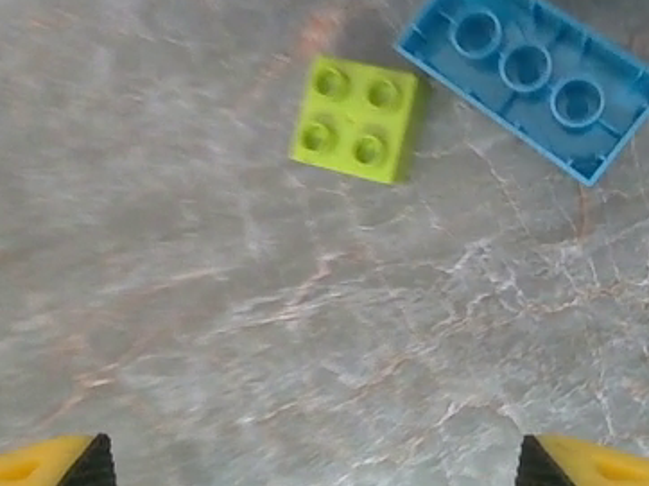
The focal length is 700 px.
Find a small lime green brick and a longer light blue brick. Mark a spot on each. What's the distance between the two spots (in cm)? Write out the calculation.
Small lime green brick: at (357, 119), depth ~ 20.1 cm
Longer light blue brick: at (529, 67), depth ~ 18.5 cm
Difference in the image plane ~ 4.6 cm
Depth difference = 20.1 - 18.5 = 1.6 cm
Distance = sqrt(difference in the image plane**2 + depth difference**2) = sqrt(4.6**2 + 1.6**2) = 4.9 cm
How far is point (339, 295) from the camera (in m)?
0.223
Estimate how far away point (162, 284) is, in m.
0.246
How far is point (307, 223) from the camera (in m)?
0.227
